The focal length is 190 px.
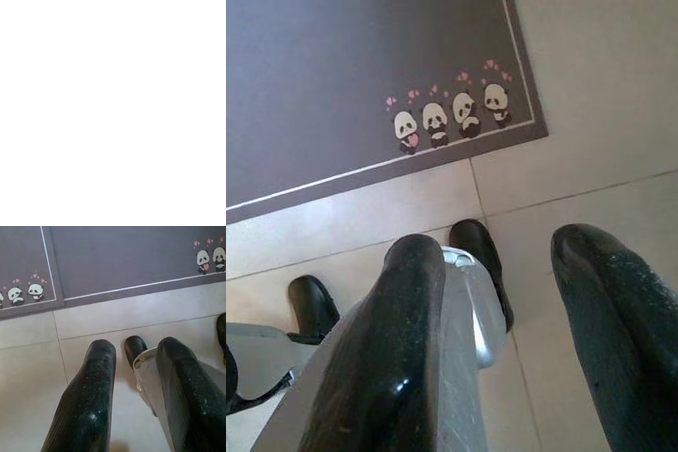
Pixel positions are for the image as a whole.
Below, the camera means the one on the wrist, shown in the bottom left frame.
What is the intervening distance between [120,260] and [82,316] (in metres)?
0.207

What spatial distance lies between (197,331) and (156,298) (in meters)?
0.172

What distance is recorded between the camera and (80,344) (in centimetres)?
61.8

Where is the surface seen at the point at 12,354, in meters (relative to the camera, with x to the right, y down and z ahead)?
(-0.324, 0.051, 0.632)

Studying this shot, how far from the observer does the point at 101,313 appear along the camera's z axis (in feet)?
1.970

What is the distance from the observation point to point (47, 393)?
64.4cm

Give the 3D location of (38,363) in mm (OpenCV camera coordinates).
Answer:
(-242, 80, 633)

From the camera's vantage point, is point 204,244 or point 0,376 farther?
point 0,376

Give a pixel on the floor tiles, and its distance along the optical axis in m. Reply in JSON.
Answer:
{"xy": [17, 381], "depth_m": 0.642}

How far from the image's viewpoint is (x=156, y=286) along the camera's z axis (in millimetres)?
580

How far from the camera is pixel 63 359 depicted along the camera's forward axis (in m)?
0.627

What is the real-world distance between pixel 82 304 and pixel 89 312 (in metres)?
0.032

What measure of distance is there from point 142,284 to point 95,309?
0.164 m

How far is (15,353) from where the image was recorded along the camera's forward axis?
2.068 feet

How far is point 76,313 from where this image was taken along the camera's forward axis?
0.603 metres

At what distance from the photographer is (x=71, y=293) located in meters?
0.591
